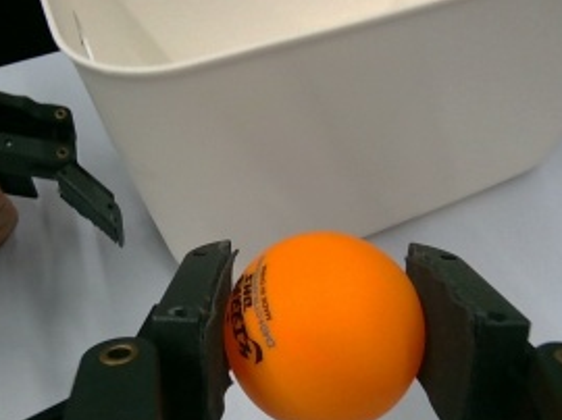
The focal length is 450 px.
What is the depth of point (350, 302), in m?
0.077
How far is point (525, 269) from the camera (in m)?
0.252
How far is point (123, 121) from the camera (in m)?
0.146
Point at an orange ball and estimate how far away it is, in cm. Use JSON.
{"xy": [325, 319], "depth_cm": 7.5}
